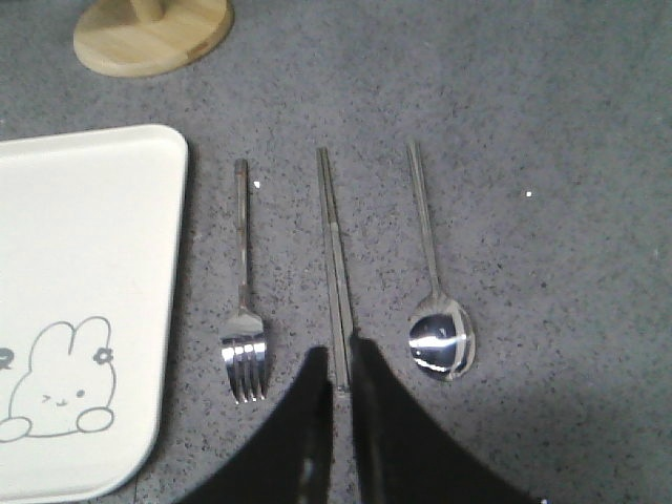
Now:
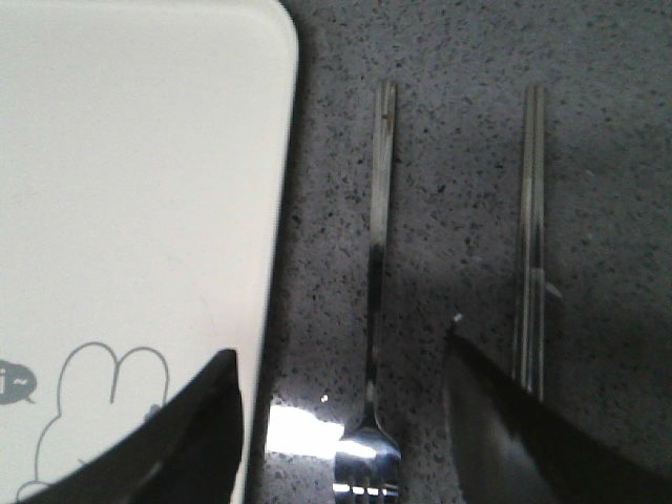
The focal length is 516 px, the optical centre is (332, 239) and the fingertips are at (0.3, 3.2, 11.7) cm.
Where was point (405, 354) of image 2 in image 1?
[266, 284]
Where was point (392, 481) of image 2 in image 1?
[261, 336]
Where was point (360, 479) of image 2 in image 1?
[239, 341]
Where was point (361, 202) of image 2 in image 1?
[232, 216]
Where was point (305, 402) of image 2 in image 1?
[203, 325]
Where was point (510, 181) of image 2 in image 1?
[315, 191]
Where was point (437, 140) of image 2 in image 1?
[272, 180]
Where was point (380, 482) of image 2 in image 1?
[253, 339]
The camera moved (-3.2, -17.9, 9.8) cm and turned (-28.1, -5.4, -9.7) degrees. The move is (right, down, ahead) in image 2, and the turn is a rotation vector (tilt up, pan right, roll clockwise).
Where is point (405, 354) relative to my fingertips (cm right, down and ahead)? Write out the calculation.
Match in image 1: (266, 284)
Lens distortion: small
With the camera's turn undone = (266, 284) rotated by (28.1, 5.4, 9.7) degrees = (328, 12)
Shift in y = 12 - 354 = -342 px
Pixels from centre = 12 - 239 = -227 px
Depth = (focal length * move down - pixels from centre * move ahead) / shift = (516 * (-17.9) - (-227) * 9.8) / (-342) = (-9236.4 - (-2224.6)) / (-342) = -7011.8 / (-342) = 20.5 cm
Right of the camera = (x - centre x) * depth / focal length = (405 - 332) * 20.5 / 516 = 2.9 cm
Down from the camera = (y - centre y) * depth / focal length = (354 - 239) * 20.5 / 516 = 4.6 cm
Offset = (right, down, depth) - fingertips = (2.9, 4.6, 20.5) - (0.3, 3.2, 11.7) = (2.6, 1.4, 8.8) cm
Would the fingertips close on that exact spot? no
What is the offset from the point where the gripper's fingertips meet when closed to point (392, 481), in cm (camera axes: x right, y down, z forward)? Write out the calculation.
Match in image 1: (261, 336)
Lens distortion: small
With the camera's turn undone = (261, 336) rotated by (28.1, 5.4, 9.7) degrees = (316, 68)
Shift in y = 68 - 481 = -413 px
Pixels from centre = 68 - 239 = -171 px
Depth = (focal length * move down - pixels from centre * move ahead) / shift = (516 * (-17.9) - (-171) * 9.8) / (-413) = (-9236.4 - (-1675.8)) / (-413) = -7560.6 / (-413) = 18.3 cm
Right of the camera = (x - centre x) * depth / focal length = (392 - 332) * 18.3 / 516 = 2.1 cm
Down from the camera = (y - centre y) * depth / focal length = (481 - 239) * 18.3 / 516 = 8.6 cm
Offset = (right, down, depth) - fingertips = (2.1, 8.6, 18.3) - (0.3, 3.2, 11.7) = (1.8, 5.4, 6.6) cm
Would the fingertips close on that exact spot? no
